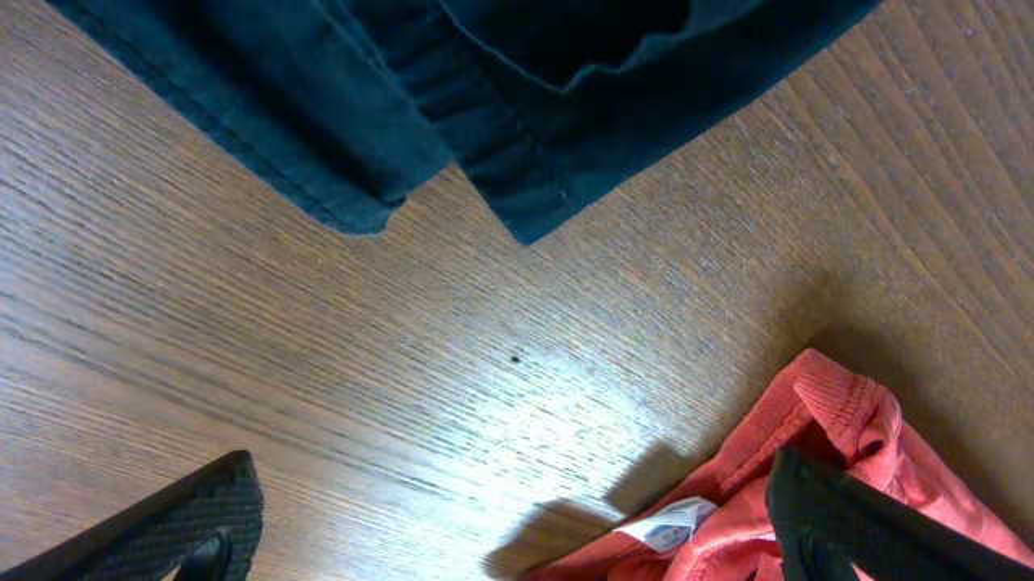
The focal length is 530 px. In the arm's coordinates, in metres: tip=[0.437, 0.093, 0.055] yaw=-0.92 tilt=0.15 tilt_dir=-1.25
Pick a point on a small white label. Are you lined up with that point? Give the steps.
Small white label: pixel (666, 530)
Spot straight below the gripper: (483, 302)
Offset right in the image ≈ 0.068 m
Offset up in the image ≈ -0.104 m
Image right, in the arm's axes = (cos(yaw), sin(yaw)) = (cos(-0.92), sin(-0.92)) = (0.606, -0.796)
Image up, in the arm's axes = (-sin(yaw), cos(yaw)) = (0.796, 0.606)
Move = offset right × image right + offset up × image up = 0.068 × (0.606, -0.796) + (-0.104) × (0.796, 0.606) = (-0.042, -0.117) m
New position = tip + move = (0.437, 0.093) + (-0.042, -0.117) = (0.395, -0.024) m
Length of the move = √((-0.042)² + (-0.117)²) = 0.124 m
Lined up (within 0.02 m)? 0.124 ≥ 0.02, so no
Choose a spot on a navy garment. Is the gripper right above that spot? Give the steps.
Navy garment: pixel (353, 91)
Spot straight below the gripper: (483, 302)
Offset right in the image ≈ -0.023 m
Offset up in the image ≈ 0.062 m
Image right, in the arm's axes = (cos(yaw), sin(yaw)) = (cos(-0.92), sin(-0.92)) = (0.606, -0.796)
Image up, in the arm's axes = (-sin(yaw), cos(yaw)) = (0.796, 0.606)
Move = offset right × image right + offset up × image up = -0.023 × (0.606, -0.796) + 0.062 × (0.796, 0.606) = (0.035, 0.056) m
New position = tip + move = (0.437, 0.093) + (0.035, 0.056) = (0.472, 0.149) m
Length of the move = √(0.035² + 0.056²) = 0.066 m
Lined up (within 0.02 m)? 0.066 ≥ 0.02, so no
